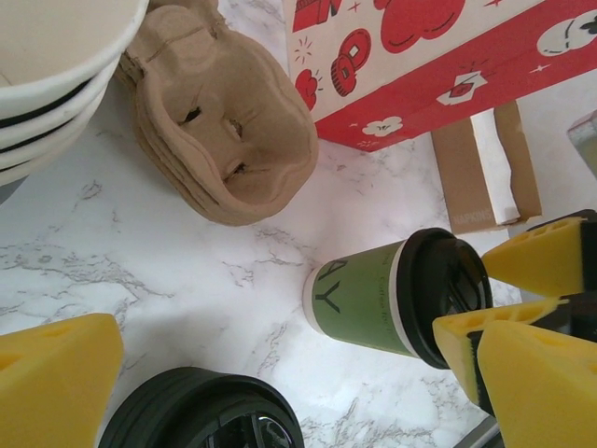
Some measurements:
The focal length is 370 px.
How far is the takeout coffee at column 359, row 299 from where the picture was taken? 0.240 meters.
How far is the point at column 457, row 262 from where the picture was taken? 0.217 meters.
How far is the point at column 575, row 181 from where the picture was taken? 0.614 meters.
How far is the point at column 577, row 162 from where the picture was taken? 0.611 meters.
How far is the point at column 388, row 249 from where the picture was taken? 0.234 meters.
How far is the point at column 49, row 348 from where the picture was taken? 0.072 meters.
